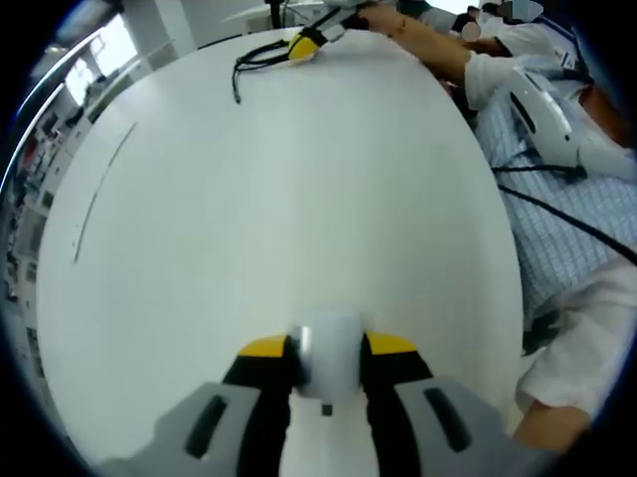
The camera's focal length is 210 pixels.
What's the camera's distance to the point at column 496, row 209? 0.149 metres.
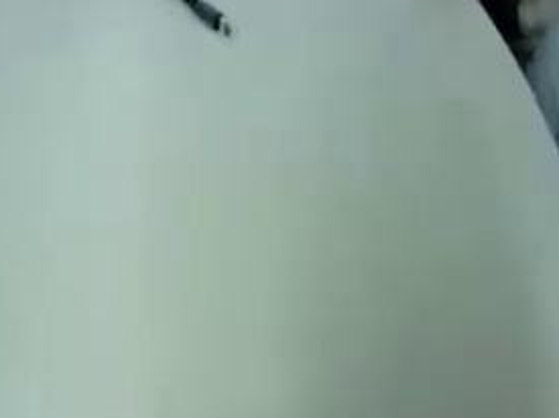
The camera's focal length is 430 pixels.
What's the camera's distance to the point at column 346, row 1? 0.237 metres.
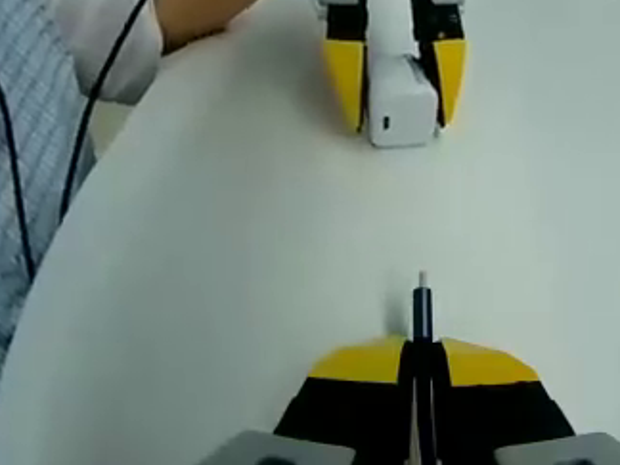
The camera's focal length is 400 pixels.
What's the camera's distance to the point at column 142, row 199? 0.208 metres.
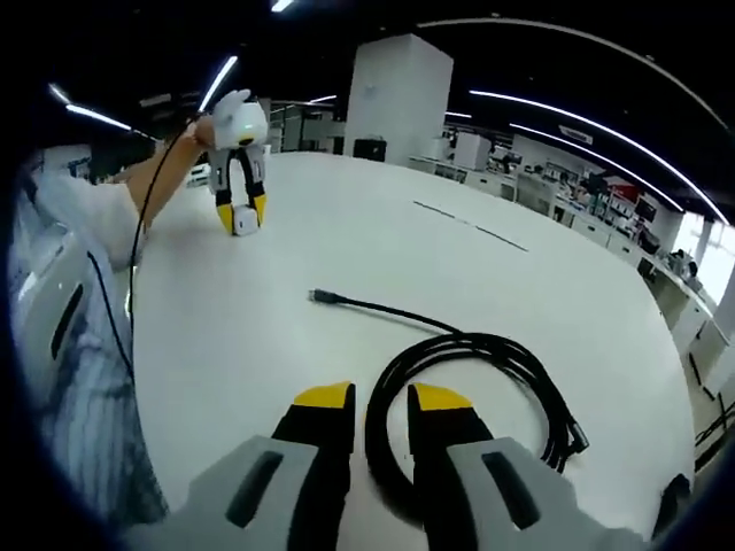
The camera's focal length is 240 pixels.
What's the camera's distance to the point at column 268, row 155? 1.383 metres.
